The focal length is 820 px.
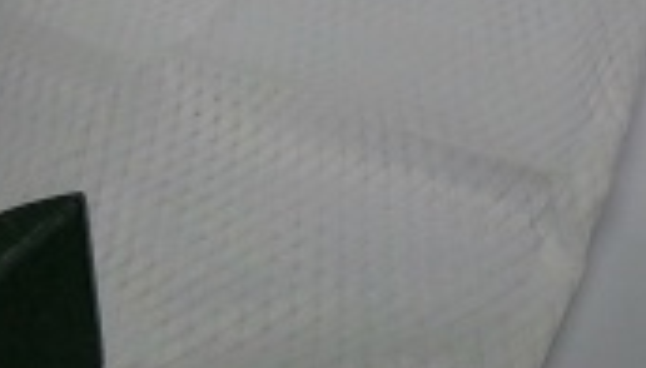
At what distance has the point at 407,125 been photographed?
0.238m

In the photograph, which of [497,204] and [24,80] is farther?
[24,80]

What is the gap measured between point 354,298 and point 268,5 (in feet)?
0.407

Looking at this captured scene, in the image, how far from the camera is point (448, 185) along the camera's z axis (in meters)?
0.221

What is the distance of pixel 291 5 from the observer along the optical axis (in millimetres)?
281

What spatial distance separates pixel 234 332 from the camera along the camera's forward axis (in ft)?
0.645

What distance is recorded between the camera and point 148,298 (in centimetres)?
20.5

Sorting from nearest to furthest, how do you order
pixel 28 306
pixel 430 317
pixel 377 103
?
pixel 28 306, pixel 430 317, pixel 377 103

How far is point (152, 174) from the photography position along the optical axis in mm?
233

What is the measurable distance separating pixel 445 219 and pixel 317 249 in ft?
0.113

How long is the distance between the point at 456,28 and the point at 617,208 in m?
0.086

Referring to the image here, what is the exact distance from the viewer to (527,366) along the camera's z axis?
18.3 centimetres

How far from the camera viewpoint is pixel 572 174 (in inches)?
8.64

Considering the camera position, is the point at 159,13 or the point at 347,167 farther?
the point at 159,13

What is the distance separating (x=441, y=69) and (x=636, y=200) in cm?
7.4

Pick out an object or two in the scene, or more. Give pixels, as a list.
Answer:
- mesh bag [298, 137]

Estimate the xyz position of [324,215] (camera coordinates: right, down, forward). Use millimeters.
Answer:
(1, 8, 217)

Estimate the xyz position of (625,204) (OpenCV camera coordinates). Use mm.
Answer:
(80, 5, 211)
